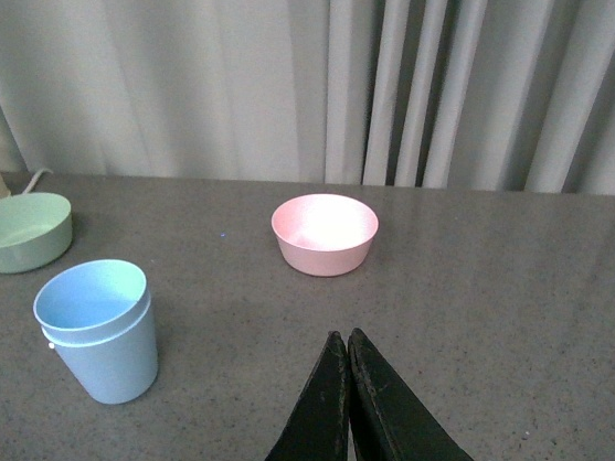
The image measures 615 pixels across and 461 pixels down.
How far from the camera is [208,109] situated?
0.64m

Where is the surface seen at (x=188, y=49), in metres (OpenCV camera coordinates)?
(-0.160, -0.243, 0.595)

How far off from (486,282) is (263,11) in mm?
415

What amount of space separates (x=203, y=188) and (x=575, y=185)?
22.10 inches

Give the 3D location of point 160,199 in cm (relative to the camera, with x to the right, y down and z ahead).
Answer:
(-20.9, -4.5, 62.7)

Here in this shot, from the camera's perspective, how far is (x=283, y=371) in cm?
37.0

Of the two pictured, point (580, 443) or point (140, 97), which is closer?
point (580, 443)

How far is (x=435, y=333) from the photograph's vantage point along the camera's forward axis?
407 millimetres

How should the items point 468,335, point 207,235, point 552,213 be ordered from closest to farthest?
point 468,335
point 207,235
point 552,213

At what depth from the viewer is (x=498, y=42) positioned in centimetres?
55.1

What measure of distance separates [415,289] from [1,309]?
1.380 ft

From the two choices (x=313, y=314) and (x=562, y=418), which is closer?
(x=562, y=418)

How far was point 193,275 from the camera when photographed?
0.48 meters

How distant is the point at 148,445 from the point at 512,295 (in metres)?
0.37

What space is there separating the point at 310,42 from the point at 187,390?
17.02 inches

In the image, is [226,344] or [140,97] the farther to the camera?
[140,97]

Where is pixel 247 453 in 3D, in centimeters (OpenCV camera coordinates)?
(-4.3, 15.9, 30.7)

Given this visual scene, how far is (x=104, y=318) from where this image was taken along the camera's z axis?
36.1cm

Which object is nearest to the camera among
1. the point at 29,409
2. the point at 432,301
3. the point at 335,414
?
the point at 335,414

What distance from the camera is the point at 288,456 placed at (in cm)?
6.3

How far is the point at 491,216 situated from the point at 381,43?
268mm

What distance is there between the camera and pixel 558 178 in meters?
0.64

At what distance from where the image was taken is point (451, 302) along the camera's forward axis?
0.44 meters
